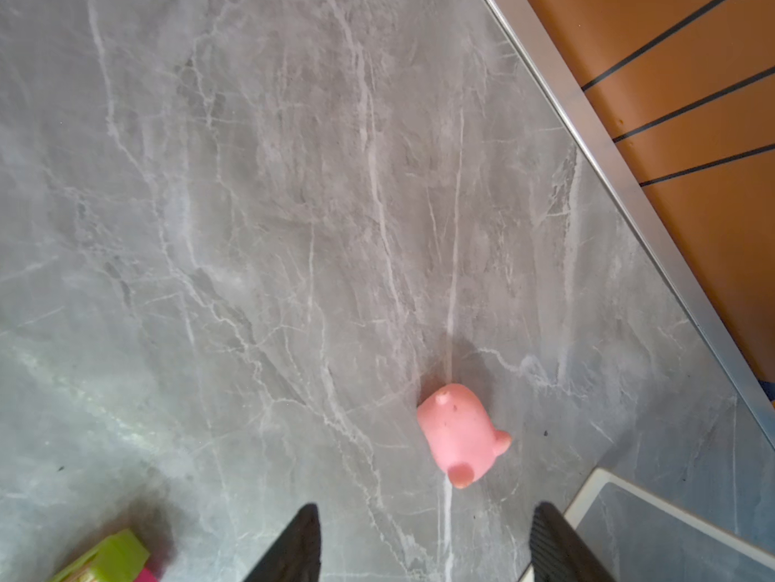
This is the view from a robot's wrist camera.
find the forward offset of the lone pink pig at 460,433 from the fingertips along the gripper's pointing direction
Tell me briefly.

5.9cm or so.

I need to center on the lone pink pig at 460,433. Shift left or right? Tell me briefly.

For the lone pink pig at 460,433, it's right.

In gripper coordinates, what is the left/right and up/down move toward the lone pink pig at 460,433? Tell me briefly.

The gripper should go 1.5cm right and 2.6cm down.

